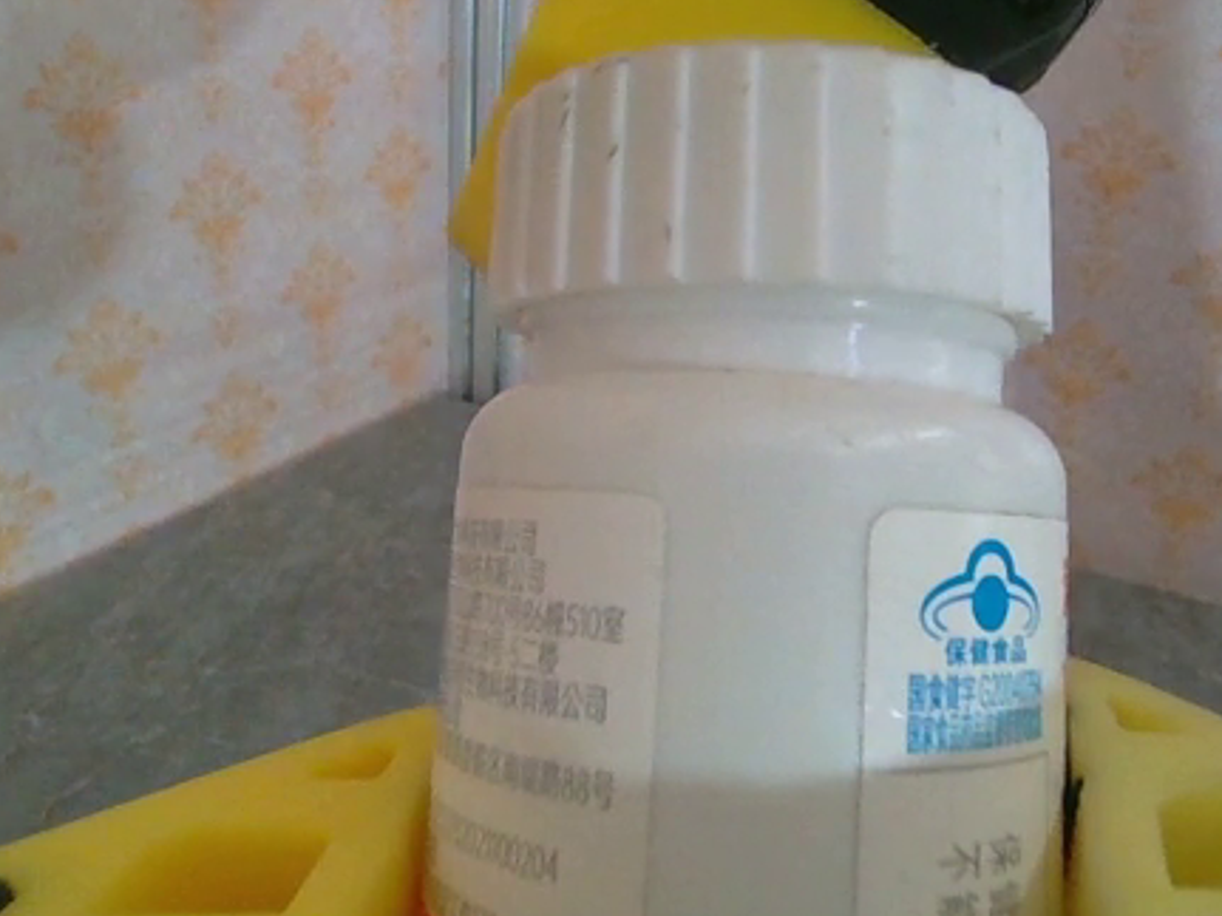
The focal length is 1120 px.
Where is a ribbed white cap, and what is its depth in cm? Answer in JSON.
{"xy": [707, 165], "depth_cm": 6.5}
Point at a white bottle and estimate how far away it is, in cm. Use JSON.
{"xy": [752, 755], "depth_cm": 5.9}
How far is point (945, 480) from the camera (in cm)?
6.3
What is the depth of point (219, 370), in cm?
61.5
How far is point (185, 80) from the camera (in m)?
0.562
